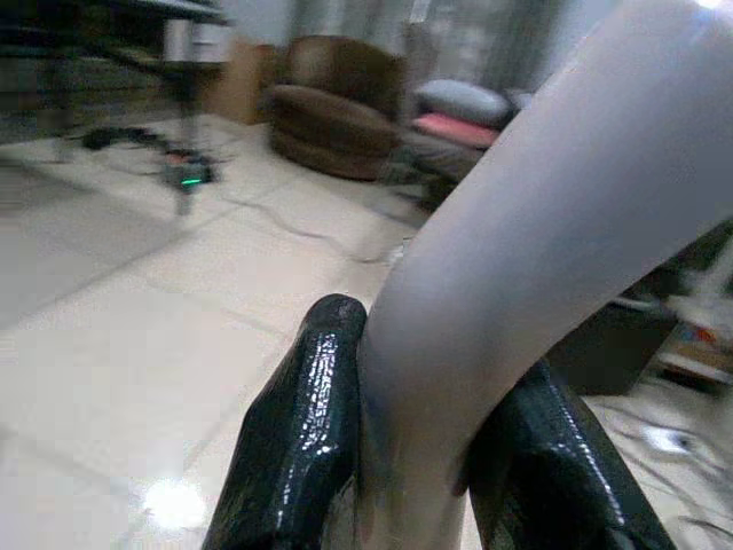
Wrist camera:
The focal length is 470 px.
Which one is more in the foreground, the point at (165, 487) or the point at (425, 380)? point at (425, 380)
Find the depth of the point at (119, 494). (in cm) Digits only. 75.4
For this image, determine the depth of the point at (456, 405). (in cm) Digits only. 6.2
